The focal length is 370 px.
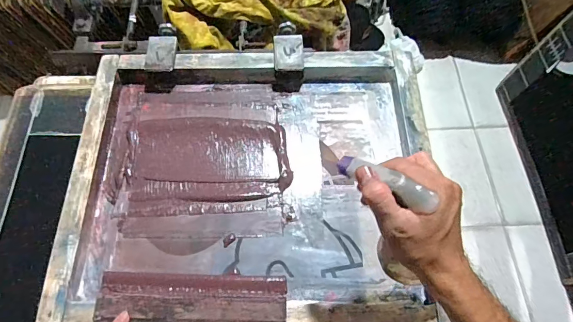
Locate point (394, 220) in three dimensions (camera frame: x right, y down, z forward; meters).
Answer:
(0.091, 0.051, 0.321)

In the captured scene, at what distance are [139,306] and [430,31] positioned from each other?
1726mm

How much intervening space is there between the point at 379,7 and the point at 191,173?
55.04 inches

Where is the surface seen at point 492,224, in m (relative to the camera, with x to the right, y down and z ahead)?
(0.714, 0.223, 1.345)

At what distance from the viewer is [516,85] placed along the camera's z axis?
1.47 meters

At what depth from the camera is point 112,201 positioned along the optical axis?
22.69 inches

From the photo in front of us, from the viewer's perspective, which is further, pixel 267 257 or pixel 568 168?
pixel 568 168

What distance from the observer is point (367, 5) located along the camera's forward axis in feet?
5.67

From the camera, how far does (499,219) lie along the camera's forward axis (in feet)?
4.46

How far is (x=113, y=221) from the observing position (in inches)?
22.13

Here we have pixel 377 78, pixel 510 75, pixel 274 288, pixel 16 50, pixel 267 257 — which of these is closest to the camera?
pixel 274 288

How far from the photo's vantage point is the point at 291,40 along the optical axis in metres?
0.67

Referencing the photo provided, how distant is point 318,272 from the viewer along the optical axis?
1.787 ft

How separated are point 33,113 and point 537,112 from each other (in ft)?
5.02

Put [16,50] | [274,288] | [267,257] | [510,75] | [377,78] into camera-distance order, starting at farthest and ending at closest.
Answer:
[510,75] > [16,50] > [377,78] > [267,257] > [274,288]

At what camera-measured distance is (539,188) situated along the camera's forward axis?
1415 mm

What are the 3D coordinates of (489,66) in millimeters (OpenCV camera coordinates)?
(808, -378, 1555)

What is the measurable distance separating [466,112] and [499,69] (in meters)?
0.20

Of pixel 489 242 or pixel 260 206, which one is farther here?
pixel 489 242

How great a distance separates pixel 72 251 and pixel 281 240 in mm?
304

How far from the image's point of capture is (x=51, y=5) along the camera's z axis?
3.608 feet

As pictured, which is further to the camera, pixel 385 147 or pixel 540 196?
pixel 540 196

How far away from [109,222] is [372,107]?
1.595 ft
